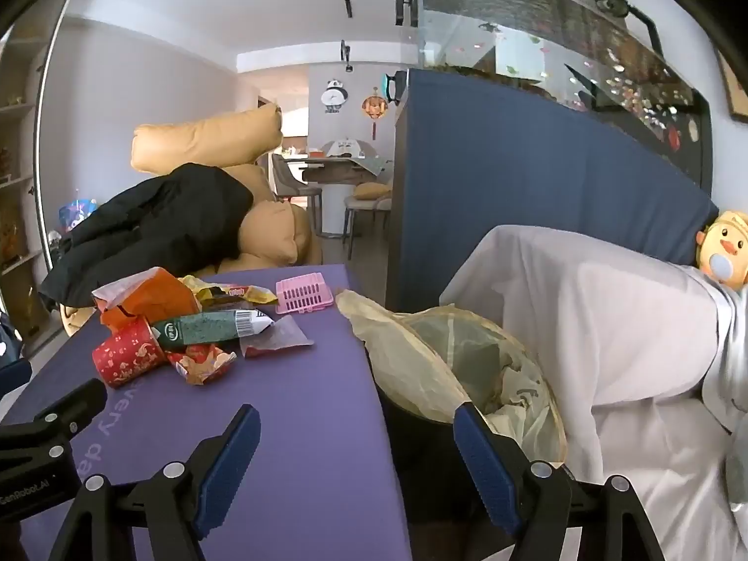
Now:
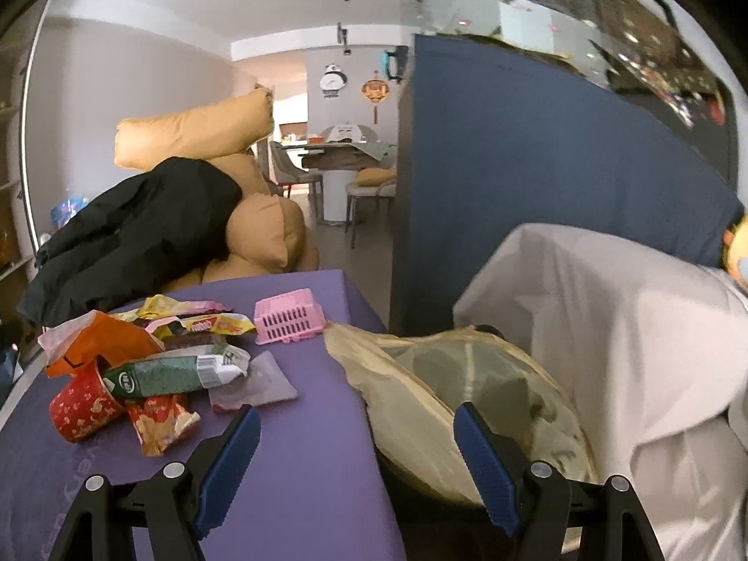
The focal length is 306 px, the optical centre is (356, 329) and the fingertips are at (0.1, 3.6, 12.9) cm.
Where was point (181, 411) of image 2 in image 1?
[219, 352]
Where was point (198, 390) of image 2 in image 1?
[233, 339]
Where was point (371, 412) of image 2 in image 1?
[372, 354]
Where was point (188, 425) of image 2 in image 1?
[226, 362]
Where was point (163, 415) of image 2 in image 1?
[202, 358]
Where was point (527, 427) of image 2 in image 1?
[497, 374]
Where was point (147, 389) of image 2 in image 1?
[189, 338]
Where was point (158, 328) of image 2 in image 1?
[201, 291]
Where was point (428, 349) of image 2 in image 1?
[418, 321]
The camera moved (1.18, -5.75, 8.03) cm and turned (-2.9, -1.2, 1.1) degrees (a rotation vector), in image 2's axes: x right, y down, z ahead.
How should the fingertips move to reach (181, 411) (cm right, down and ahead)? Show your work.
Match in image 1: (219, 352)
Lens distortion: too large to triangulate
Depth by eye: about 22.3 cm
Right of the camera: about -15.0 cm
Down from the camera: about 7.0 cm
From the fingertips = (right, down, depth) - fingertips = (-15.0, 7.0, 22.3) - (0.1, 3.6, 12.9) = (-15.1, 3.4, 9.4) cm
Between the fingers? no
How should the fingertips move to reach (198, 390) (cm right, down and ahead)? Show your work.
Match in image 1: (233, 339)
Lens distortion: too large to triangulate
Depth by eye: about 27.4 cm
Right of the camera: about -16.0 cm
Down from the camera: about 6.1 cm
From the fingertips = (right, down, depth) - fingertips = (-16.0, 6.1, 27.4) - (0.1, 3.6, 12.9) = (-16.1, 2.5, 14.5) cm
Between the fingers? no
